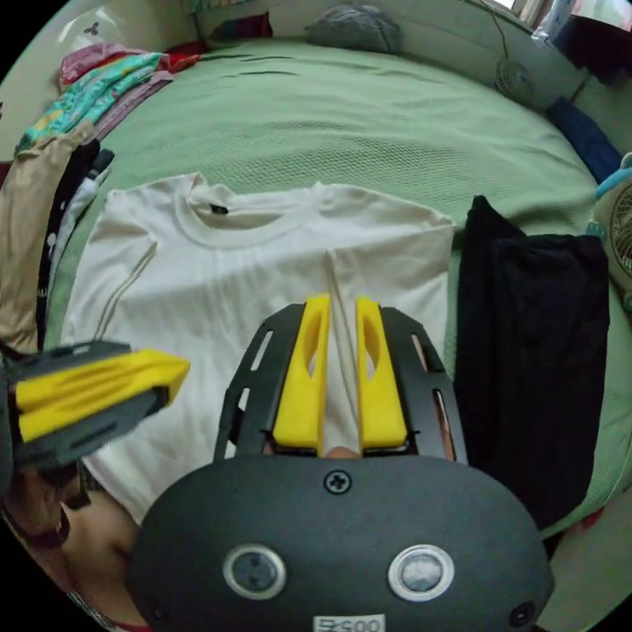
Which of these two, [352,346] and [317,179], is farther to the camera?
[317,179]

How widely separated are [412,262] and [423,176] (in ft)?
0.558

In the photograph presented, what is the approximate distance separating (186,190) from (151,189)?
0.069 meters

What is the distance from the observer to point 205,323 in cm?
21.6

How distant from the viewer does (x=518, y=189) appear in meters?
0.267

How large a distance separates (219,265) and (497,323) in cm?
28.7

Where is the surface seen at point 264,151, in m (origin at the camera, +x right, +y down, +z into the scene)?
(-0.082, -0.237, 0.283)

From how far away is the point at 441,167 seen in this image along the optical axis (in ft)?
0.917

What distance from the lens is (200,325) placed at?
216 millimetres

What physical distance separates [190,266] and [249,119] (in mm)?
311

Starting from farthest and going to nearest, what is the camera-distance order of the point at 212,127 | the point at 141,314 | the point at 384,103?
the point at 384,103
the point at 212,127
the point at 141,314

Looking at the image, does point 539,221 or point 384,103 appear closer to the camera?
point 539,221

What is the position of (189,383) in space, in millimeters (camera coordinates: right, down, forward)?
(-123, 65, 202)

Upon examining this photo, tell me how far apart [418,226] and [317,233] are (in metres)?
0.107

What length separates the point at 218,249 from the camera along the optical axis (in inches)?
9.10

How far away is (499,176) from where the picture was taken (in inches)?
10.92

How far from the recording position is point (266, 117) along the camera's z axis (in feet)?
1.045

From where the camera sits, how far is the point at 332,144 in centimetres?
28.5

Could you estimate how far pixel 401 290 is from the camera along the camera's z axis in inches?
8.40

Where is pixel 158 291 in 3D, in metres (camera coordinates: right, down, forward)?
(-0.172, -0.024, 0.220)

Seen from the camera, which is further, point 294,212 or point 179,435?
point 294,212

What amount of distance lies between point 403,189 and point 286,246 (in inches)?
7.18

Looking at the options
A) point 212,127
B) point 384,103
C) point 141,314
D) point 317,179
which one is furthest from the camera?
point 384,103
